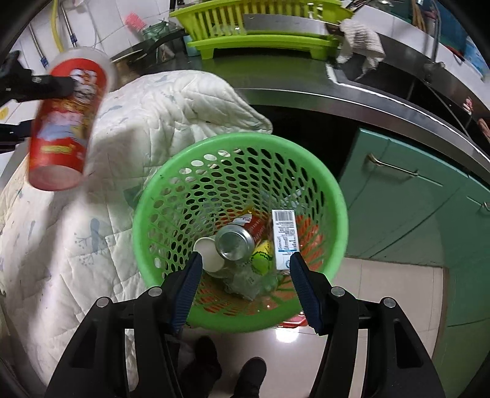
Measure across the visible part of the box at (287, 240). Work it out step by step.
Physical size ≈ 4.3 cm
Endpoints: (272, 242), (298, 239)
Size in pixels = √((298 − 272)² + (242 − 239)²) = 26 px
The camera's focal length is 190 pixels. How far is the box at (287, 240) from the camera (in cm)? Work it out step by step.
Distance from the camera = focal length × physical size / size in pixels = 190 × 4.3 / 26 = 31.4 cm
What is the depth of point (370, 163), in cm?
29.8
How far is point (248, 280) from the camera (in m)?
0.326
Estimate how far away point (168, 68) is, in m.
0.411
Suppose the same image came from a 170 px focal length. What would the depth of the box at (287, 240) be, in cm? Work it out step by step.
Distance from the camera = focal length × physical size / size in pixels = 170 × 4.3 / 26 = 28.1 cm
